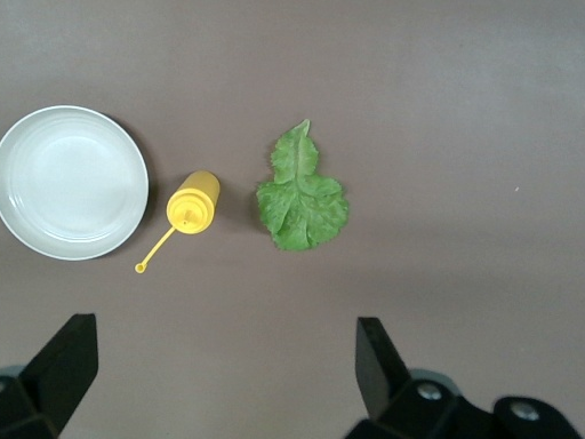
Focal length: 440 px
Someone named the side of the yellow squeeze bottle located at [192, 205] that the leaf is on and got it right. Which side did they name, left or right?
right
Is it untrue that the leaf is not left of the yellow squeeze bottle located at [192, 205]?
no
